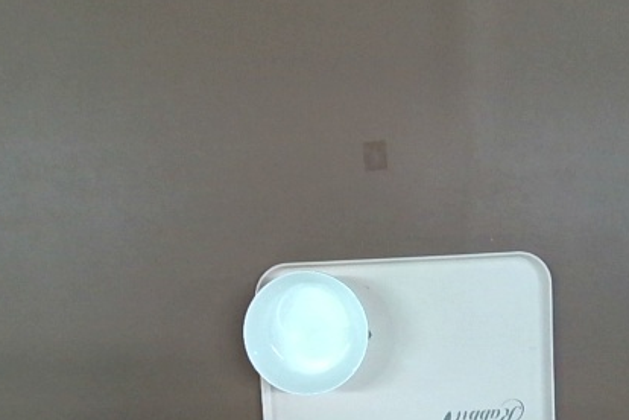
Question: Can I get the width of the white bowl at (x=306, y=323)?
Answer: 0.120 m.

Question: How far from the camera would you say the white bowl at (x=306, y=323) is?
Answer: 0.599 m.

